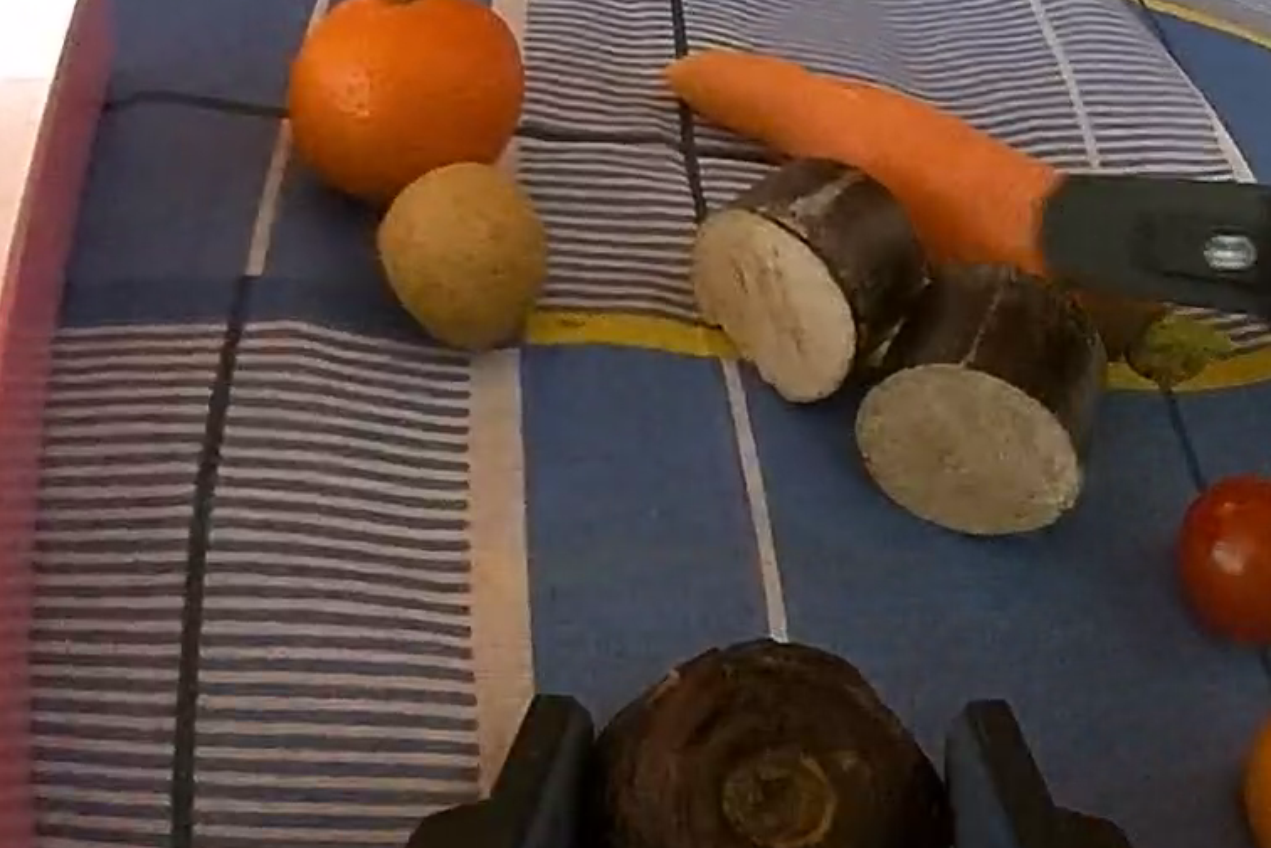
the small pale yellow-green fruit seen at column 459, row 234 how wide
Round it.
approx. 2 cm

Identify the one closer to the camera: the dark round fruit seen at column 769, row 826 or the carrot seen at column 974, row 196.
the dark round fruit

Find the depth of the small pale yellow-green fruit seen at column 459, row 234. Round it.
approx. 14 cm

